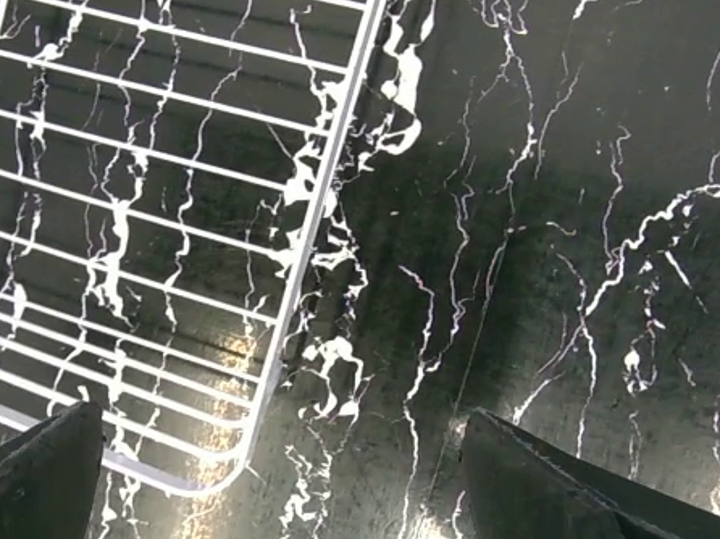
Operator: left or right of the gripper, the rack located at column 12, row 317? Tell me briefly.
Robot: To center on the rack located at column 12, row 317, the arm must translate left.
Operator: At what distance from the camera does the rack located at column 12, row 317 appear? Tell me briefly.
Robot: Along the camera's viewing axis, the rack located at column 12, row 317 is 358 millimetres out.
